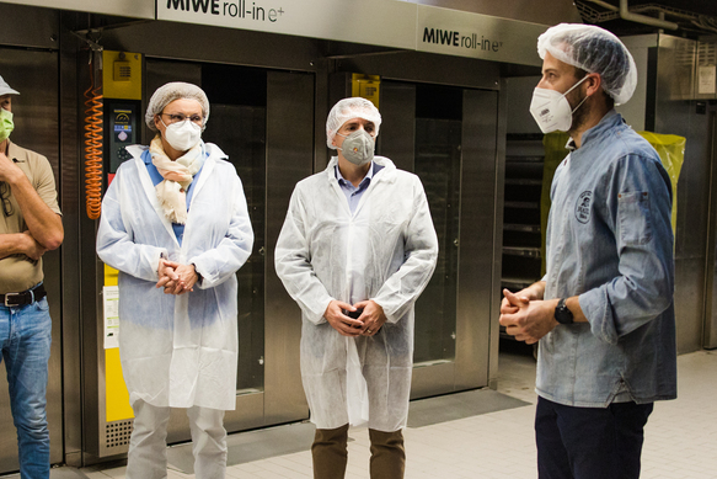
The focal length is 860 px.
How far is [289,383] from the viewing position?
16.1ft

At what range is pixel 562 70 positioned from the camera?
222cm

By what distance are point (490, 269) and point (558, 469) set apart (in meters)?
3.56

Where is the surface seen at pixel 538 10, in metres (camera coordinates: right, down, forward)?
(1.15, -1.47, 5.58)

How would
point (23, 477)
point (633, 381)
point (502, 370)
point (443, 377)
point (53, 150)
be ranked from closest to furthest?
point (633, 381)
point (23, 477)
point (53, 150)
point (443, 377)
point (502, 370)

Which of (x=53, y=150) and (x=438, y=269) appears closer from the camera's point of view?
(x=53, y=150)

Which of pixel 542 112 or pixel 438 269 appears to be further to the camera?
pixel 438 269

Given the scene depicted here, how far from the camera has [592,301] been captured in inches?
80.2

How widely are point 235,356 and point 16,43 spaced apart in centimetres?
179

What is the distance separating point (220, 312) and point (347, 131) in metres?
0.82

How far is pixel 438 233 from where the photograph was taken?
18.3 feet

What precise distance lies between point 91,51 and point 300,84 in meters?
1.26

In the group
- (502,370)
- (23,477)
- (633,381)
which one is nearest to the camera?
(633,381)

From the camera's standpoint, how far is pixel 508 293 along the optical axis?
2142 mm

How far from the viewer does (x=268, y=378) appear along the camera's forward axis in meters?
4.81

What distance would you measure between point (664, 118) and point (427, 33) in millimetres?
3284

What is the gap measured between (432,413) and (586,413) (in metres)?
3.18

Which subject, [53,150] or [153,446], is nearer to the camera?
[153,446]

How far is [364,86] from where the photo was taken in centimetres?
491

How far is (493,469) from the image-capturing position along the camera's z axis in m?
4.26

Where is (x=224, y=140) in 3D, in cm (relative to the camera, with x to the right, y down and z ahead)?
(-72, -53, 470)

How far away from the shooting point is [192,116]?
3242 millimetres

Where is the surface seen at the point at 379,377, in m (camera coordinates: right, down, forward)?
(0.08, 0.51, 3.16)
